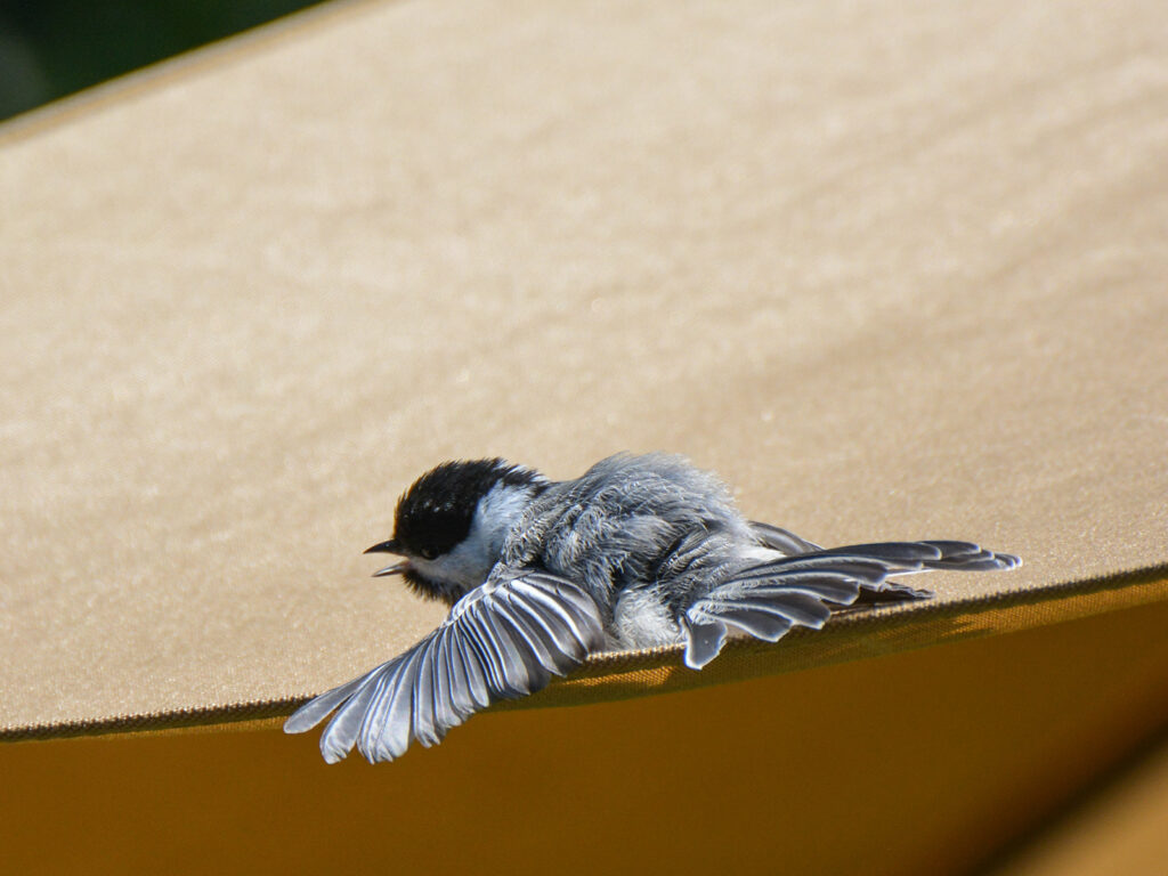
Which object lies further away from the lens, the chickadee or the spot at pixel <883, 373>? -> I think the spot at pixel <883, 373>.
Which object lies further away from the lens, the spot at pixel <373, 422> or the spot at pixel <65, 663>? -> I think the spot at pixel <373, 422>.
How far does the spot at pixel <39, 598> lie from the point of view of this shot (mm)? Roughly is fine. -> The depth is 402 mm.
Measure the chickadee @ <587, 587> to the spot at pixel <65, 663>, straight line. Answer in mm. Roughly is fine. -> Just about 99 mm.
